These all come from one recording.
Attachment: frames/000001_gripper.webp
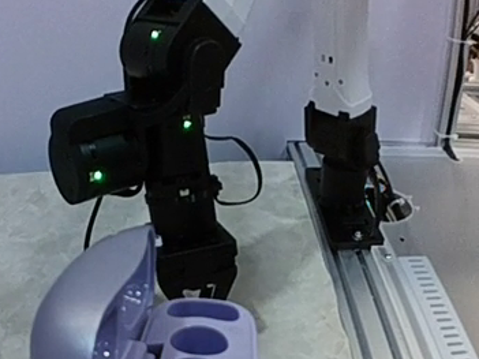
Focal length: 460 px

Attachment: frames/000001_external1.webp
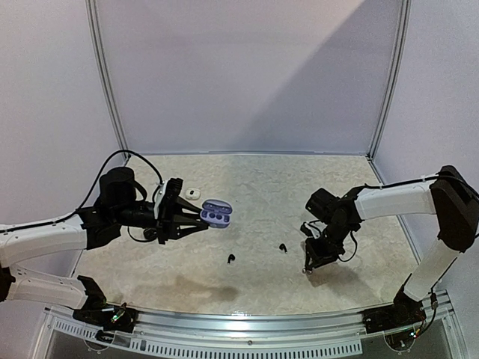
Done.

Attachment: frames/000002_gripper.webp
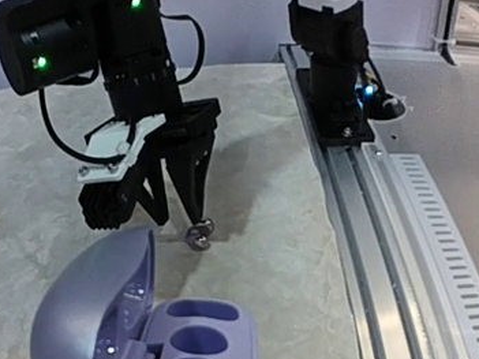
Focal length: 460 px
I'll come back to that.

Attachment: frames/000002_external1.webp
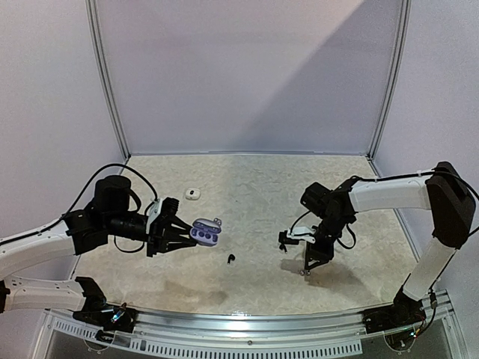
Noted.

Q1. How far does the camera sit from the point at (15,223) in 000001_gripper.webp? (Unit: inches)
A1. 23.8

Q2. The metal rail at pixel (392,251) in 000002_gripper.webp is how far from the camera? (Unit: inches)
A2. 16.0

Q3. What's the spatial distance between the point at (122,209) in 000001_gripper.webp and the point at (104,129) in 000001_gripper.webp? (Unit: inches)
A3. 12.9

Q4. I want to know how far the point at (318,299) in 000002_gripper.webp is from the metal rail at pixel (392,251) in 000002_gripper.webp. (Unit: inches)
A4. 3.5

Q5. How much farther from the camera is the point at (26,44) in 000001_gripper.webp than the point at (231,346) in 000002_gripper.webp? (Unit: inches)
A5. 23.7

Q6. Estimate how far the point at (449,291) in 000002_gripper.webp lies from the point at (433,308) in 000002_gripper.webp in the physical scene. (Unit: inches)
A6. 1.0

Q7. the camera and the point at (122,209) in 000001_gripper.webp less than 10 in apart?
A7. no

